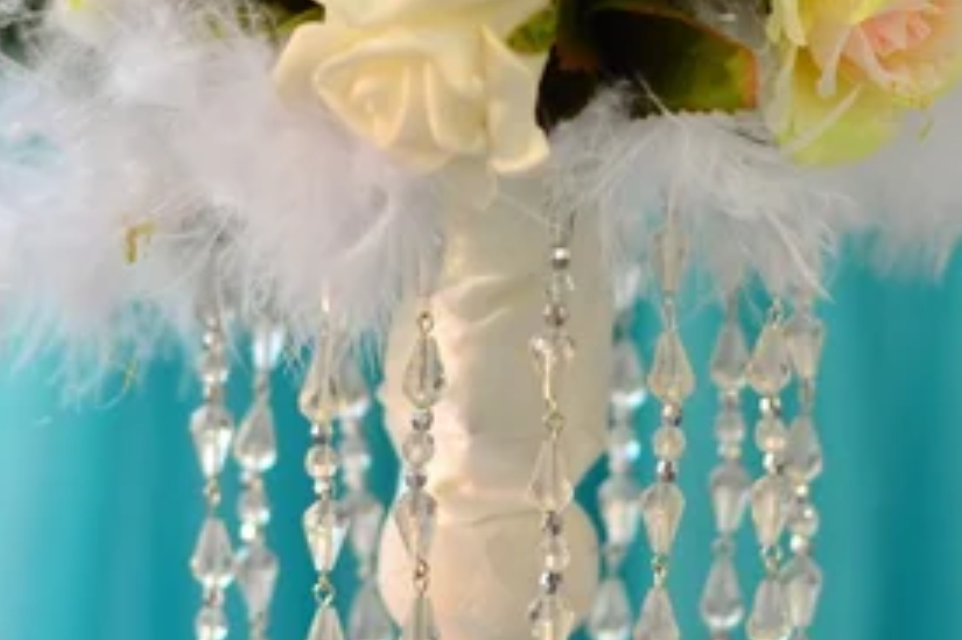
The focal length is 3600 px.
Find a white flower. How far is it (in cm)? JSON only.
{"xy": [428, 61], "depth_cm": 73.2}
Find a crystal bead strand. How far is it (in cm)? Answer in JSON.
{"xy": [659, 620], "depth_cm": 79.7}
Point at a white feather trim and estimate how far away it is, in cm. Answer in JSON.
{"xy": [309, 204], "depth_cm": 75.5}
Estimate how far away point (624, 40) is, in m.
0.771
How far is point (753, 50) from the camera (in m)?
0.760
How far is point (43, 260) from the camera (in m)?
0.800
